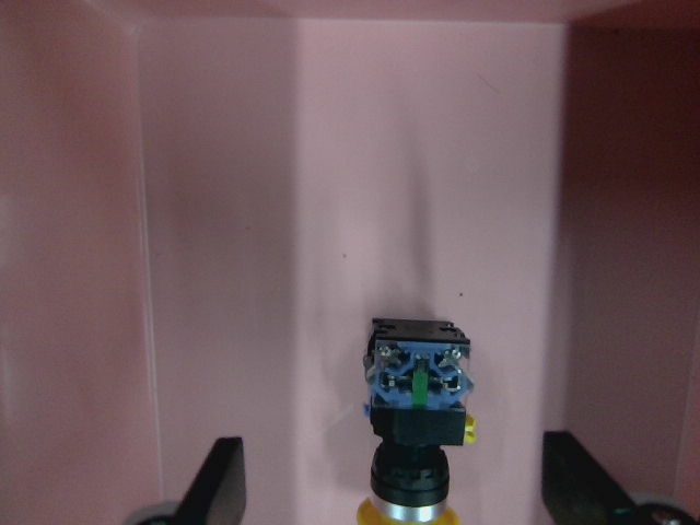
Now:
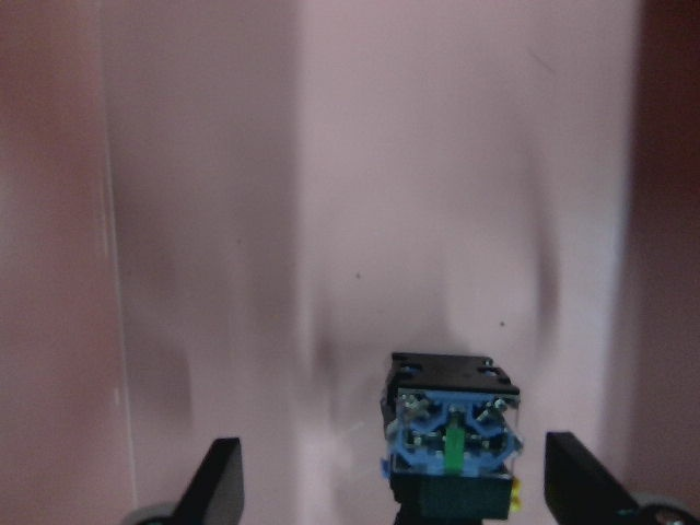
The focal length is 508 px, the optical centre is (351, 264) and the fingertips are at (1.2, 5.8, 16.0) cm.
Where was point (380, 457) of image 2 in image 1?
[363, 406]
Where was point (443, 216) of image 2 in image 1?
[412, 207]
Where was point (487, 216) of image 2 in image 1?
[447, 207]
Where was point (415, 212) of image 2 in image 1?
[390, 204]
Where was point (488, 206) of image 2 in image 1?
[448, 199]
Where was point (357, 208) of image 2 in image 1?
[344, 200]
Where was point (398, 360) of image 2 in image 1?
[377, 323]
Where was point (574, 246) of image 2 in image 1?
[518, 232]
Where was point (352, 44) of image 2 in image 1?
[340, 70]
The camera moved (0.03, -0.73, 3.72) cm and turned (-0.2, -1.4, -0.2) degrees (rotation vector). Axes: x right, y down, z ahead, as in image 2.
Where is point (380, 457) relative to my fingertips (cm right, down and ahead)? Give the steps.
Match in image 1: (363, 406)
Lens distortion: small
Corrected for the turn = (363, 406) rotated by (0.2, 1.4, 0.2) degrees = (375, 404)
Parallax in y = 404 − 457 = -53 px
Pixels from centre = 404 − 264 = 140 px
Depth = (focal length × move down − pixels from centre × move ahead) ÷ parallax = (508 × (-0.73) − 140 × 3.72) ÷ (-53) = (-370.84 − 520.8) ÷ (-53) = -891.64 ÷ (-53) = 16.8 cm
Right of the camera = (x − centre x) × depth ÷ focal length = (380 − 351) × 16.8 ÷ 508 = 1.0 cm
Down from the camera = (y − centre y) × depth ÷ focal length = (457 − 264) × 16.8 ÷ 508 = 6.4 cm
From the fingertips = (right, down, depth) − fingertips = (1.0, 6.4, 16.8) − (1.2, 5.8, 16.0) = (-0.2, 0.6, 0.8) cm
Between the fingers? maybe
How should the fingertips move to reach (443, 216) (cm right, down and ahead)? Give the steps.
Match in image 1: (412, 207)
Lens distortion: small
Corrected for the turn = (412, 207) rotated by (0.2, 1.4, 0.2) degrees = (425, 205)
Parallax in x = 425 − 443 = -18 px
Pixels from centre = 425 − 351 = 74 px
Depth = (focal length × move right − pixels from centre × move ahead) ÷ parallax = (508 × 0.03 − 74 × 3.72) ÷ (-18) = (15.24 − 275.28) ÷ (-18) = -260.04 ÷ (-18) = 14.4 cm
Right of the camera = (x − centre x) × depth ÷ focal length = (443 − 351) × 14.4 ÷ 508 = 2.6 cm
Down from the camera = (y − centre y) × depth ÷ focal length = (216 − 264) × 14.4 ÷ 508 = -1.4 cm
From the fingertips = (right, down, depth) − fingertips = (2.6, -1.4, 14.4) − (1.2, 5.8, 16.0) = (1.4, -7.2, -1.6) cm
Between the fingers? no
